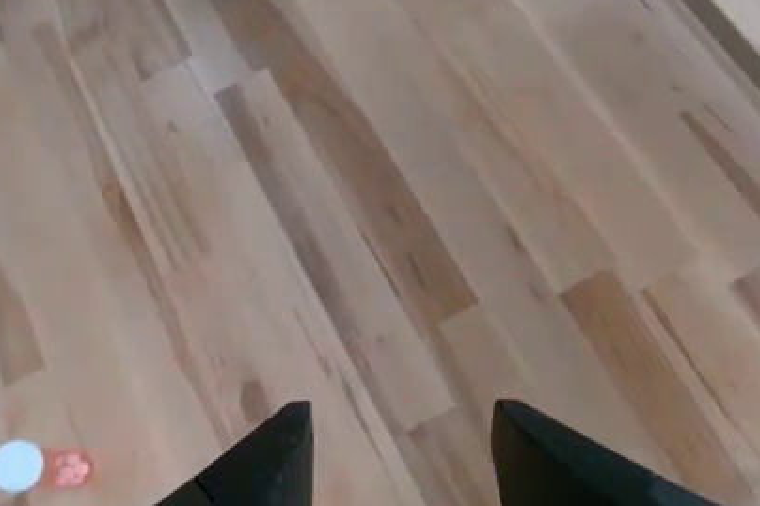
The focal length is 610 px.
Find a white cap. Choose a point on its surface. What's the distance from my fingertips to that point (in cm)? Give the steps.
Where the fingertips would meet: at (414, 426), depth ≈ 10.9 cm
White cap: at (17, 459), depth ≈ 32.0 cm
Ahead = object depth - fingertip depth = 32.0 - 10.9 = 21.1 cm
Right of the fingertips ≈ -18.9 cm
Down from the fingertips ≈ 5.4 cm
Straight-line distance = √(ahead² + right² + down²) = √(21.1² + (-18.9)² + 5.4²) = 28.8 cm
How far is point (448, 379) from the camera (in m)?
0.368
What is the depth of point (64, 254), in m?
0.417
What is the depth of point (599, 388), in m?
0.358
